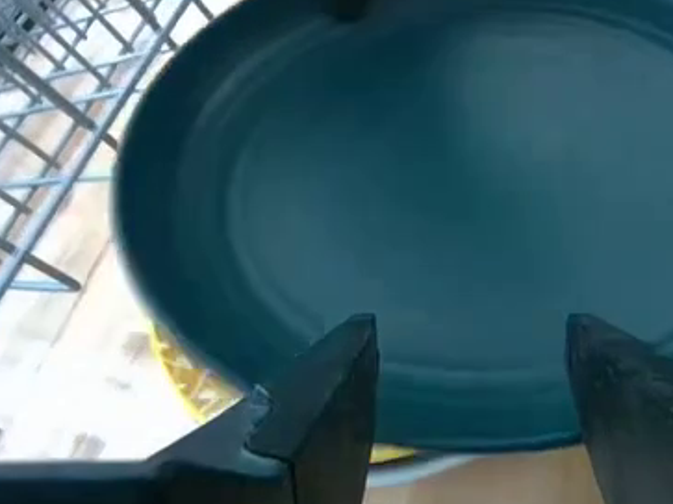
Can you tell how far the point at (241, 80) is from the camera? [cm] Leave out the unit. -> 22.3
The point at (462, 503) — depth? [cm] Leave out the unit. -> 19.1
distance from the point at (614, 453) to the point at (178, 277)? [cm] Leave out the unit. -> 13.0
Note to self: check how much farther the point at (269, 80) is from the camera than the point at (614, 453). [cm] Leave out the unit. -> 14.4
